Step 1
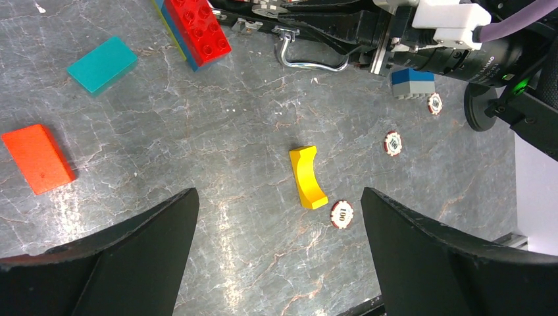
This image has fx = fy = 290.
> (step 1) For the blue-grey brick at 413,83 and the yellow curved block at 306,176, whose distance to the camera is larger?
That would be the blue-grey brick.
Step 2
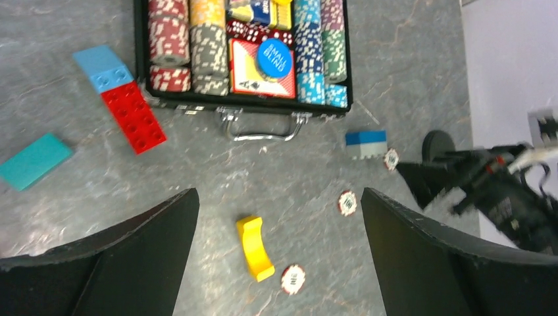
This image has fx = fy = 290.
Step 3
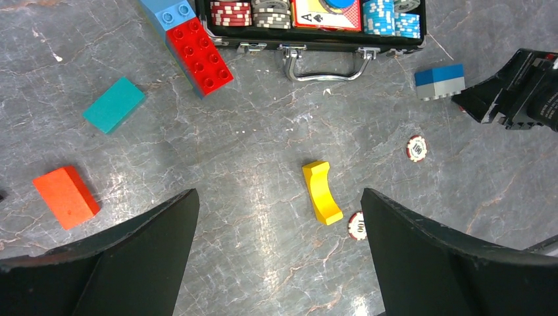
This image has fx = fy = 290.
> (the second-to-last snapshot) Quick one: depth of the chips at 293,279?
Approximately 407 millimetres.
